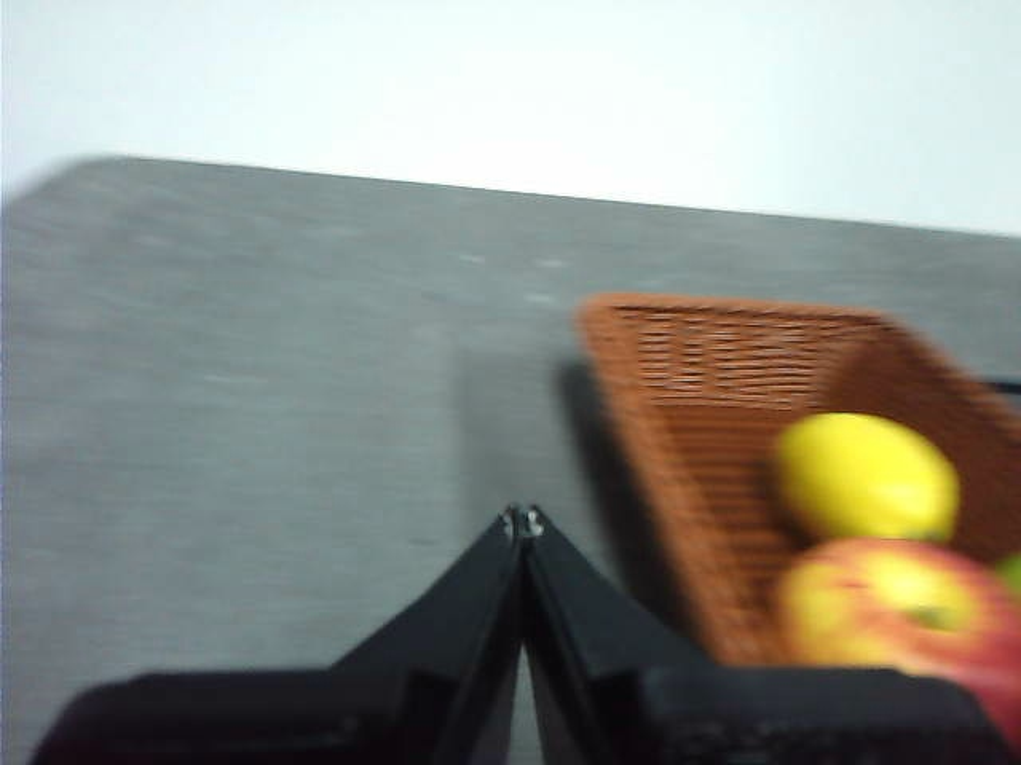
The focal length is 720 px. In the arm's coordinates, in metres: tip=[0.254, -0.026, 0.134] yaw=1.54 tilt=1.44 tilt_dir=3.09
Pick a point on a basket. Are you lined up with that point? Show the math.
Basket: pixel (702, 415)
Where the gripper would land, going straight down: below the picture
Error right in the picture ≈ 0.117 m
Error up in the picture ≈ 0.243 m
Picture right, in the arm's axes = (cos(yaw), sin(yaw)) = (cos(1.54), sin(1.54)) = (0.031, 1.000)
Picture up, in the arm's axes = (-sin(yaw), cos(yaw)) = (-1.000, 0.031)
Move = error right × picture right + error up × picture up = 0.117 × (0.031, 1.000) + 0.243 × (-1.000, 0.031) = (-0.239, 0.125) m
Goal = tip + move = (0.254, -0.026) + (-0.239, 0.125) = (0.015, 0.099) m
Distance to move = √((-0.239)² + 0.125²) = 0.270 m
Lined up (within 0.02 m)? 0.270 ≥ 0.02, so no
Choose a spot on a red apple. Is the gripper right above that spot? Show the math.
Red apple: pixel (892, 614)
Where the gripper would land, going straight down: below the picture
Error right in the picture ≈ 0.107 m
Error up in the picture ≈ 0.039 m
Picture right, in the arm's axes = (cos(yaw), sin(yaw)) = (cos(1.54), sin(1.54)) = (0.031, 1.000)
Picture up, in the arm's axes = (-sin(yaw), cos(yaw)) = (-1.000, 0.031)
Move = error right × picture right + error up × picture up = 0.107 × (0.031, 1.000) + 0.039 × (-1.000, 0.031) = (-0.036, 0.108) m
Goal = tip + move = (0.254, -0.026) + (-0.036, 0.108) = (0.218, 0.082) m
Distance to move = √((-0.036)² + 0.108²) = 0.114 m
Lined up (within 0.02 m)? 0.114 ≥ 0.02, so no
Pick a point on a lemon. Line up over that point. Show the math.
Lemon: pixel (865, 475)
Where the gripper would land, going straight down: below the picture
Error right in the picture ≈ 0.146 m
Error up in the picture ≈ 0.134 m
Picture right, in the arm's axes = (cos(yaw), sin(yaw)) = (cos(1.54), sin(1.54)) = (0.031, 1.000)
Picture up, in the arm's axes = (-sin(yaw), cos(yaw)) = (-1.000, 0.031)
Move = error right × picture right + error up × picture up = 0.146 × (0.031, 1.000) + 0.134 × (-1.000, 0.031) = (-0.129, 0.150) m
Goal = tip + move = (0.254, -0.026) + (-0.129, 0.150) = (0.125, 0.124) m
Distance to move = √((-0.129)² + 0.150²) = 0.198 m
Lined up already (within 0.02 m)? 0.198 ≥ 0.02, so no
